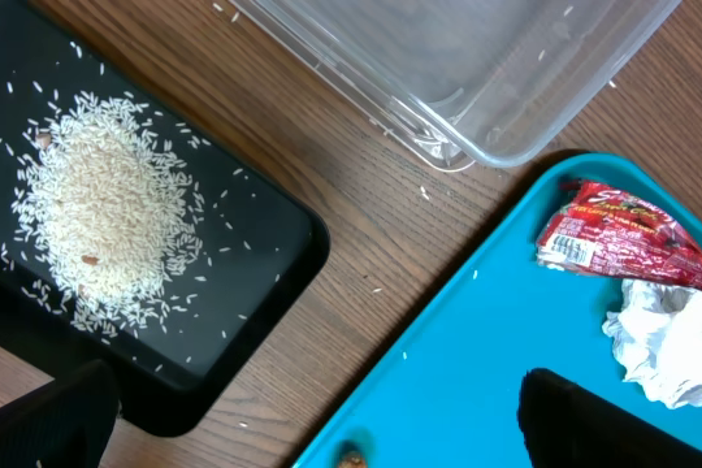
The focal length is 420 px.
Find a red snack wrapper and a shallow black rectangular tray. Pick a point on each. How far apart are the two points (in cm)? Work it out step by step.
Red snack wrapper: pixel (611, 235), depth ≈ 27.2 cm
Shallow black rectangular tray: pixel (13, 50), depth ≈ 25.6 cm
Difference across the image ≈ 39.4 cm
Depth difference = 27.2 - 25.6 = 1.6 cm
Straight-line distance = √(difference across the image² + depth difference²) = √(39.4² + 1.6²) = 39.4 cm
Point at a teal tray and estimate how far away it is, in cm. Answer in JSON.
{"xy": [510, 320], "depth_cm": 31.0}
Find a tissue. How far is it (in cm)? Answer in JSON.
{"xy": [670, 330], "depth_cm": 27.7}
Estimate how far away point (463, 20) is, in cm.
26.1
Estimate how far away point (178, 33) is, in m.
0.259
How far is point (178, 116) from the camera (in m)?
0.268
